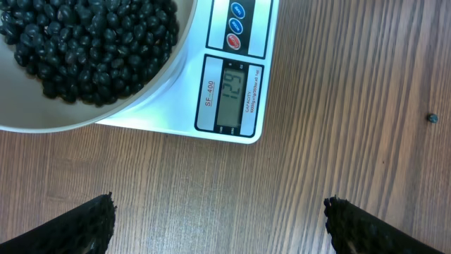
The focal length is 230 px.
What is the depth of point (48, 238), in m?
0.061
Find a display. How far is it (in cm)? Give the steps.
Pixel: (230, 101)
Edge pixels: (227, 126), (235, 70)
Size in pixels = √((235 − 227)² + (126 − 70)²) = 57 px
Physical size ≈ 5.1 cm
Distance = focal length × physical size ÷ size in pixels = 230 × 5.1 ÷ 57 = 20.6 cm
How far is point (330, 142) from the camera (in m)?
0.226
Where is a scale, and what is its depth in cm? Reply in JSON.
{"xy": [210, 106], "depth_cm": 20.2}
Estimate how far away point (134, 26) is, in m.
0.167
